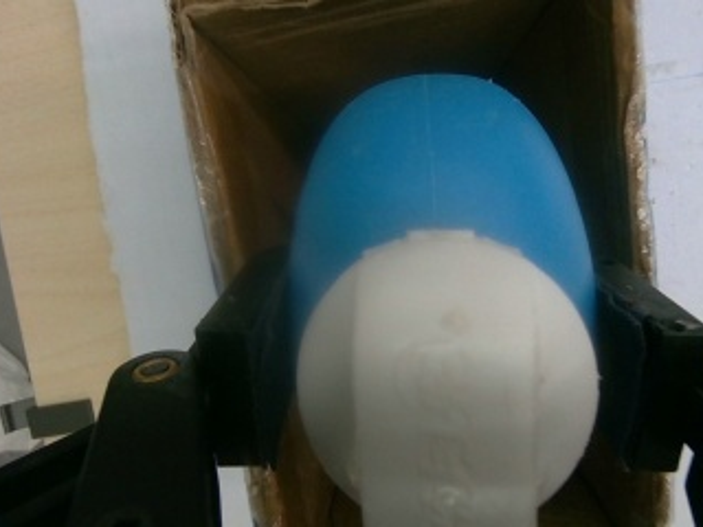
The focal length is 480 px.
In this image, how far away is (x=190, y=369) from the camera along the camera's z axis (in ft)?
0.233

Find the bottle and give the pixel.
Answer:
(442, 273)

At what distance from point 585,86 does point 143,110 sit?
249 mm

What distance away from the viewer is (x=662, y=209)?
0.812ft

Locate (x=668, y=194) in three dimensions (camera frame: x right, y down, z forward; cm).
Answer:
(17.2, -3.7, 24.7)

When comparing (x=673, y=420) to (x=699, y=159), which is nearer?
(x=673, y=420)

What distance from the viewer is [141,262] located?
0.289m

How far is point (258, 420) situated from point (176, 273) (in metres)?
0.230

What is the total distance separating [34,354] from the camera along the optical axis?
318 millimetres

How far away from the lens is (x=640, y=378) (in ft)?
0.234

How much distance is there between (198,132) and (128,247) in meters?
0.206

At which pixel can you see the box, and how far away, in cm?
(231,165), 11.9 cm

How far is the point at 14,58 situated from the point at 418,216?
335mm

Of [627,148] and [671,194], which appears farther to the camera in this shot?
[671,194]

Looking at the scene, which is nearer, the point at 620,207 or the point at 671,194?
the point at 620,207

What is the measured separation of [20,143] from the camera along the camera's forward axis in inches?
11.95

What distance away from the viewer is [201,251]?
283 millimetres

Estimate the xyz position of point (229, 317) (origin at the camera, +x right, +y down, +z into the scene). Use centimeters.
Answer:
(-1.9, 0.8, 7.5)

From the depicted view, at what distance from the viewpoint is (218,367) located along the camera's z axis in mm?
73
